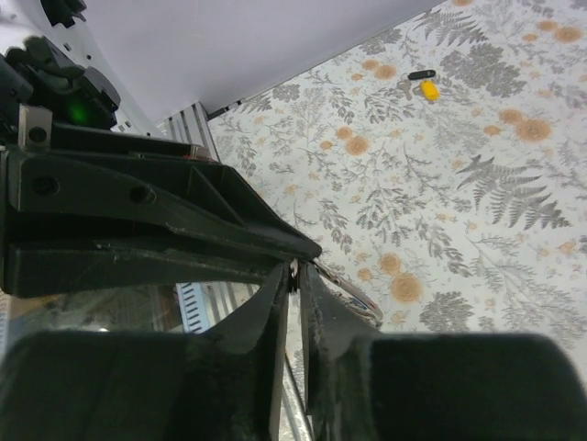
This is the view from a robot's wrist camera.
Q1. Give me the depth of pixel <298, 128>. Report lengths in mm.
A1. 675 millimeters

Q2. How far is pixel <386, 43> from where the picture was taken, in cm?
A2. 72.2 centimeters

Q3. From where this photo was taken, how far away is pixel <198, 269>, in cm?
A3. 15.9 centimeters

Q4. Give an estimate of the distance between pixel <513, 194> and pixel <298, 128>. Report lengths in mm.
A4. 375 millimeters

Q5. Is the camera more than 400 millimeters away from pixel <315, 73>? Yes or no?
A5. Yes

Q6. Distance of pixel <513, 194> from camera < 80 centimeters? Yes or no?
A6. Yes

